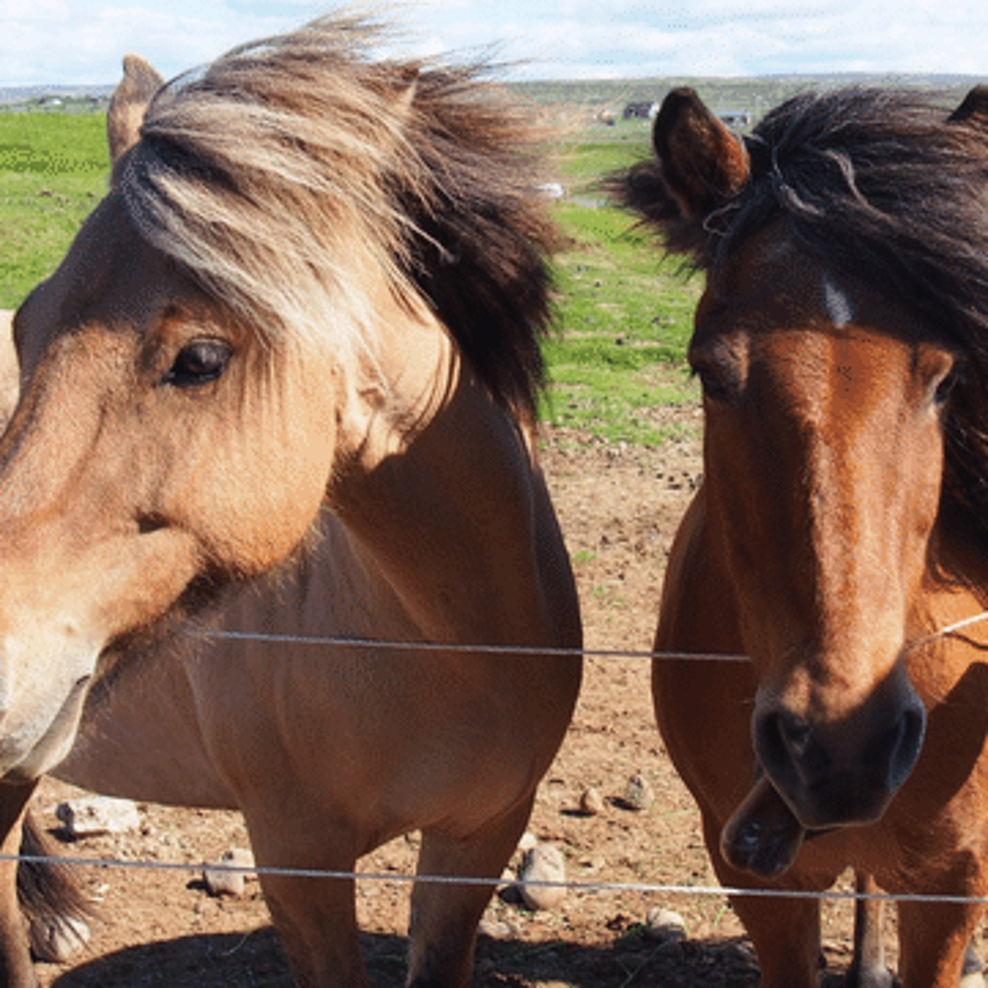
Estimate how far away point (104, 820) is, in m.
4.934
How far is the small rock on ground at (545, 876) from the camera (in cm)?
458.2
